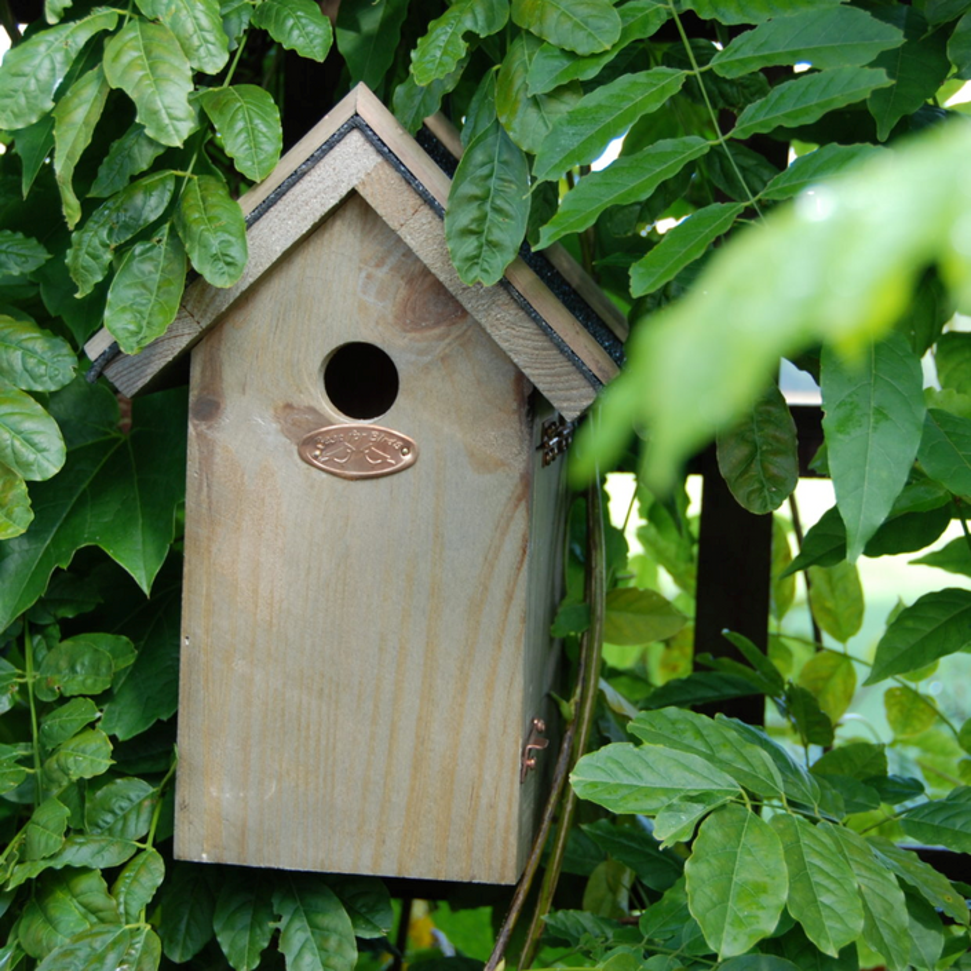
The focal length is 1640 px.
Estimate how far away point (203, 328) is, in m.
0.602
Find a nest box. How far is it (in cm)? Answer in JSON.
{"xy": [369, 522], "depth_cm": 60.4}
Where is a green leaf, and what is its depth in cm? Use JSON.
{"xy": [871, 433], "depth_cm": 49.3}
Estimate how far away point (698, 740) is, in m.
0.563
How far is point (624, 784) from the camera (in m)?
0.530
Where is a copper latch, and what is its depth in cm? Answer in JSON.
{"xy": [532, 747], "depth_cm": 62.2}
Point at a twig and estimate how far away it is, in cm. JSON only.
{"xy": [581, 711], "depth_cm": 67.2}
